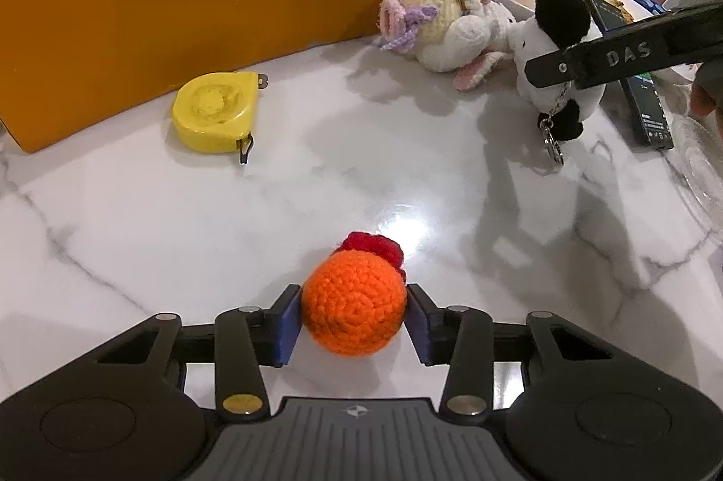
the orange crochet ball breadth - 3.8 cm
more remote of the orange crochet ball and the yellow tape measure - The yellow tape measure
distance the yellow tape measure at x=216, y=111 to the plush at x=561, y=30 - 21.1 cm
